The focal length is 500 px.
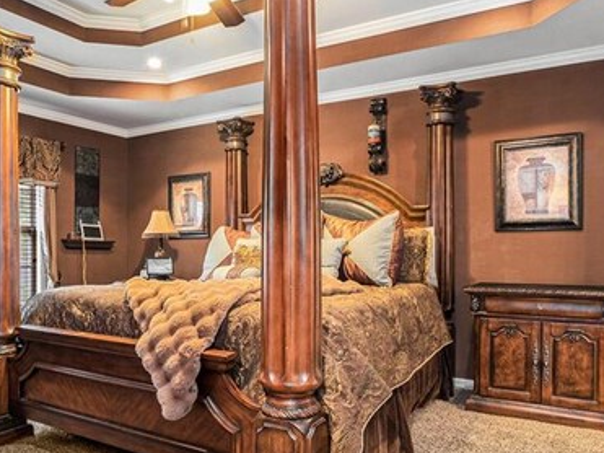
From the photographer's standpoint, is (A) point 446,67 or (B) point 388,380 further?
(A) point 446,67

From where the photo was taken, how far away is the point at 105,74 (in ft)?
15.5

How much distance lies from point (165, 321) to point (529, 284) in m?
2.77

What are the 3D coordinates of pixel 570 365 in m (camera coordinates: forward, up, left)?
(3.12, -0.88, -1.68)

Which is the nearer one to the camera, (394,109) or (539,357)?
(539,357)

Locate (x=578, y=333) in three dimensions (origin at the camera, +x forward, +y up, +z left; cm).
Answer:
(311, -67, -172)

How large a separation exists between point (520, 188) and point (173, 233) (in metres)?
3.36

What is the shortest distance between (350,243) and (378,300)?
0.98 metres

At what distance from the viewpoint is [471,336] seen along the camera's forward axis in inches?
155

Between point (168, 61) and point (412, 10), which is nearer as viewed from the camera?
point (412, 10)

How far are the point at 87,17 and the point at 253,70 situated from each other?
133cm

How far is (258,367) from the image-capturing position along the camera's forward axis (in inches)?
79.7

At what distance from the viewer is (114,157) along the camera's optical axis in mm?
5814

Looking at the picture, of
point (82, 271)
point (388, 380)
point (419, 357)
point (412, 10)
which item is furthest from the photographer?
point (82, 271)

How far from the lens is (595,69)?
370 cm

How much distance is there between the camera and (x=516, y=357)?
3.28m

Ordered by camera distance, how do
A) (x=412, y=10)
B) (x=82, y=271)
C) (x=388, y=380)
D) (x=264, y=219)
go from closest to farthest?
(x=264, y=219) → (x=388, y=380) → (x=412, y=10) → (x=82, y=271)

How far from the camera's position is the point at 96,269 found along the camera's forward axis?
216 inches

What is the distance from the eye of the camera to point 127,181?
233 inches

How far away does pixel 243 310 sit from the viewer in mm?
2170

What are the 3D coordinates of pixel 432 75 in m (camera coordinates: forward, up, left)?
(4.20, 1.21, -1.05)

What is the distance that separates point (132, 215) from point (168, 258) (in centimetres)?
81

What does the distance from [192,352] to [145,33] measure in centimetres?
301
